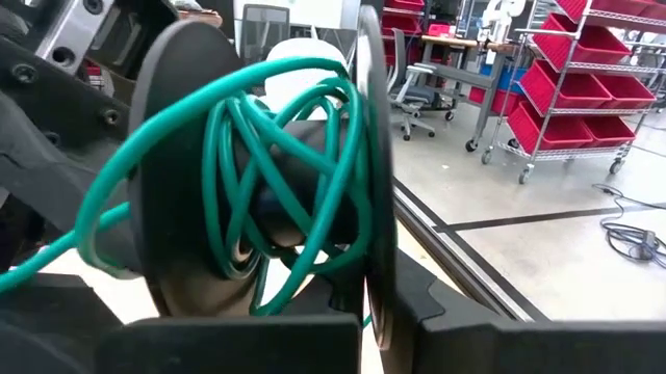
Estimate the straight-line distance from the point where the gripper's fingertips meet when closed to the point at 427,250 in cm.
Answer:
38.7

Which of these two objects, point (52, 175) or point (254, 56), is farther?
point (254, 56)

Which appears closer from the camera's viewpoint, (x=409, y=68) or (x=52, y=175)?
(x=52, y=175)

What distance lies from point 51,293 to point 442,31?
417.2 centimetres

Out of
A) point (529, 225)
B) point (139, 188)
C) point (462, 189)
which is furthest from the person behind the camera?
point (462, 189)

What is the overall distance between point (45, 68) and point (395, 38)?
369.7 centimetres

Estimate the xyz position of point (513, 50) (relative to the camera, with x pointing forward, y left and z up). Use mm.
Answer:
(2916, -1563, 1213)

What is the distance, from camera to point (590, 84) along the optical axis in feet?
8.634

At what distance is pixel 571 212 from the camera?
92.16 inches

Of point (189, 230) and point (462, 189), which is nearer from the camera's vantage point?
point (189, 230)

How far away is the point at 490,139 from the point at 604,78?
99.1cm

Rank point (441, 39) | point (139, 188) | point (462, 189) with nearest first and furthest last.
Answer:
point (139, 188), point (462, 189), point (441, 39)

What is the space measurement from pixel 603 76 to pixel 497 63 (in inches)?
31.94

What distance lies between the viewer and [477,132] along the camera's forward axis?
10.805 ft

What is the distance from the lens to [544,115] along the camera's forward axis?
101.01 inches

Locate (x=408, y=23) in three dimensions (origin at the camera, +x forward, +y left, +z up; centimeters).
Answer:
(407.7, -89.7, 202.0)

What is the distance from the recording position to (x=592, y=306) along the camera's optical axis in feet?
4.936

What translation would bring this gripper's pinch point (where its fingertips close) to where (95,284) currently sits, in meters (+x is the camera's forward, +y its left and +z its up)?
(0.255, 0.273, -0.086)

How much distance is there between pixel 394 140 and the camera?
11.266ft

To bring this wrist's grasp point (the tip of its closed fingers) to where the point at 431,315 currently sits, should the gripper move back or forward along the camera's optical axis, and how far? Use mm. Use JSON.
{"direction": "back", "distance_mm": 50}

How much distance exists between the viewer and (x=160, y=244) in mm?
74

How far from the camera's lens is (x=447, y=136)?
370.1 cm

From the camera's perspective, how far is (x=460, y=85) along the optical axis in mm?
3668

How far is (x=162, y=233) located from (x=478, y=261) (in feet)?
6.203

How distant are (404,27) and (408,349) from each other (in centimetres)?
458.9

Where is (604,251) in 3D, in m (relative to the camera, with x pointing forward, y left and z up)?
(1.918, -1.552, -0.365)

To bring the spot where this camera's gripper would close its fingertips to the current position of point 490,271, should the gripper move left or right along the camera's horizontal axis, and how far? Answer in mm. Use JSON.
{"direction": "right", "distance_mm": 773}
